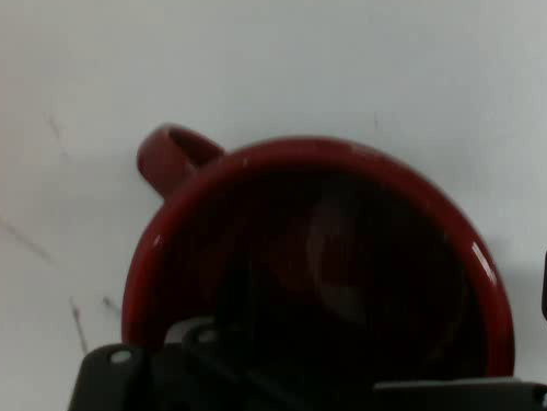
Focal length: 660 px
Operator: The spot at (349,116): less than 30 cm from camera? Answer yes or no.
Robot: Yes.
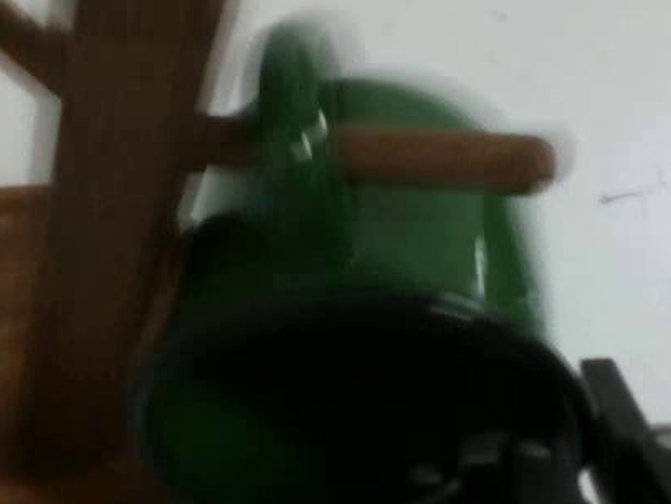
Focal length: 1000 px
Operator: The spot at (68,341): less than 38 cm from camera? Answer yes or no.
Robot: Yes.
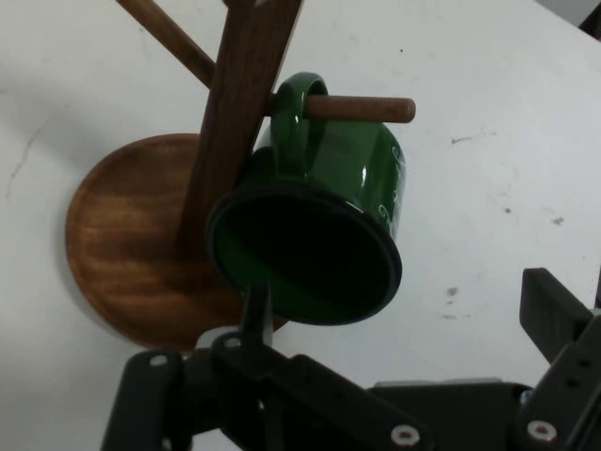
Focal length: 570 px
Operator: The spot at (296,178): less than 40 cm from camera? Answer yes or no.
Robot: Yes.
